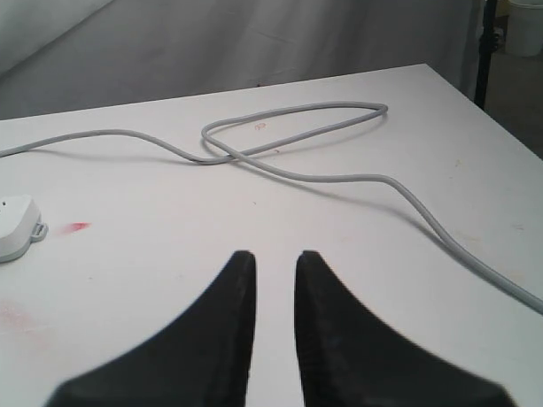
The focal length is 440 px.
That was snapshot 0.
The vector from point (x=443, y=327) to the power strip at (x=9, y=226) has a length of 14.4 in.
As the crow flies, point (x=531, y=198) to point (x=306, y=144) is 9.4 in.
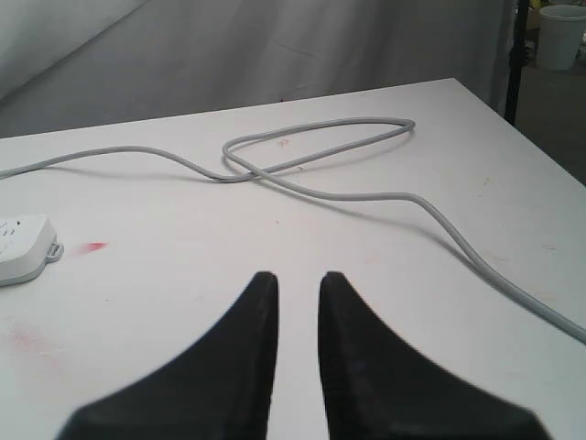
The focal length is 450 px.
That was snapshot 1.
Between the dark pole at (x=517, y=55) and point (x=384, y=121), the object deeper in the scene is the dark pole at (x=517, y=55).
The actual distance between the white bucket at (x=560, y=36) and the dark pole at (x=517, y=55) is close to 75.8 in.
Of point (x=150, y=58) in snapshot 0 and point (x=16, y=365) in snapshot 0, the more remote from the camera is point (x=150, y=58) in snapshot 0.
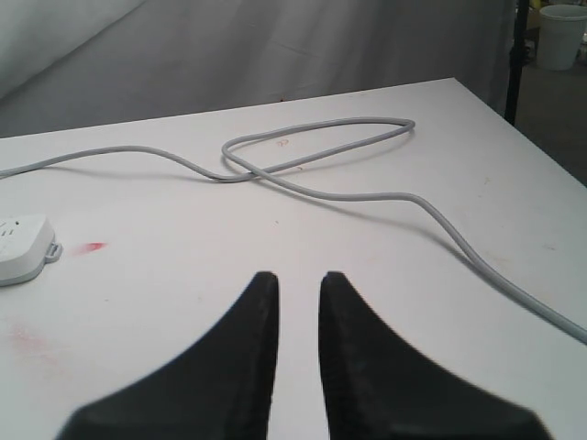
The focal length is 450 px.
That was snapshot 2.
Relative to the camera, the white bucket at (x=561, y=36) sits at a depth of 97.6 in.
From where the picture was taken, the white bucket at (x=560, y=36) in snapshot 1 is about 97.6 in away.
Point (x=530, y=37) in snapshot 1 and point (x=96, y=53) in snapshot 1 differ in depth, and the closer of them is point (x=96, y=53) in snapshot 1.
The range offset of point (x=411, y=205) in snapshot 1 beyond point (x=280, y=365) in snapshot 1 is 5.3 in.
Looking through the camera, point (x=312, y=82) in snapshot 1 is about 37.7 in away.
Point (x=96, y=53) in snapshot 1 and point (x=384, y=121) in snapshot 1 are 22.8 in apart.
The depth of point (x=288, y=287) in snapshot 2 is 14.4 in.
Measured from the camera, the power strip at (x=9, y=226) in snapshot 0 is 15.3 in away.
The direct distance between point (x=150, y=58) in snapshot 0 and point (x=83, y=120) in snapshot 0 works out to 12.2 in.
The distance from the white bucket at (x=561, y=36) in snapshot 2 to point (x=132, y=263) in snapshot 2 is 109.8 in.
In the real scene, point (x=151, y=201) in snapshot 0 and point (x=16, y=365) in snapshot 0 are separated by 7.6 in, point to point.
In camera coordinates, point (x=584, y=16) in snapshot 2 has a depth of 96.3 in.
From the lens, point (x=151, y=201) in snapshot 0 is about 18.0 in away.
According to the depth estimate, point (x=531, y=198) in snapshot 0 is 16.1 in from the camera.
